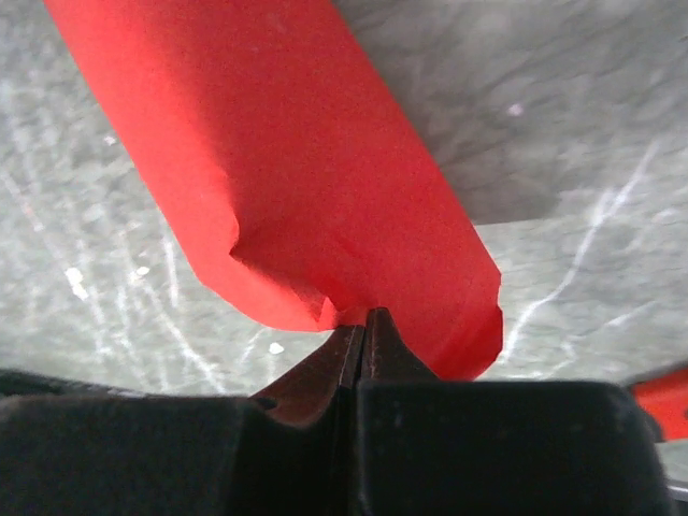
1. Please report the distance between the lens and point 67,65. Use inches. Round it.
about 10 inches
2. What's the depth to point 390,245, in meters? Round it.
about 0.15 meters
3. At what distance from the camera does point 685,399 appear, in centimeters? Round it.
about 19 centimeters
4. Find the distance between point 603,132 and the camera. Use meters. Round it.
about 0.16 meters
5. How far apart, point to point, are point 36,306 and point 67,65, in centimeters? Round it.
about 26 centimeters
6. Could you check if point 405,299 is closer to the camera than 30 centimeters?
yes
